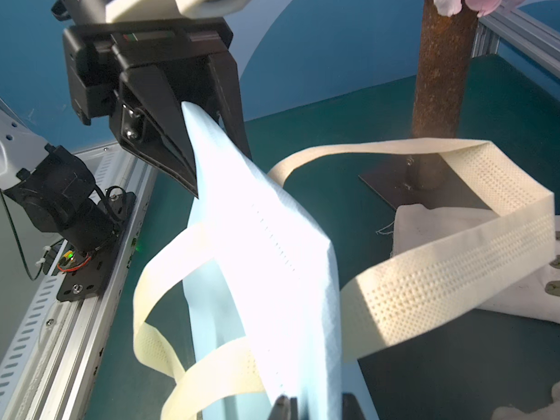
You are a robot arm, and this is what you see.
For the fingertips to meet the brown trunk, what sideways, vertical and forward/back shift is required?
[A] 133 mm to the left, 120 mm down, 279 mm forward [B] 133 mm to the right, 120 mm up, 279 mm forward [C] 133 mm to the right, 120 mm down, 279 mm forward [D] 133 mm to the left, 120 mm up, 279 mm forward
B
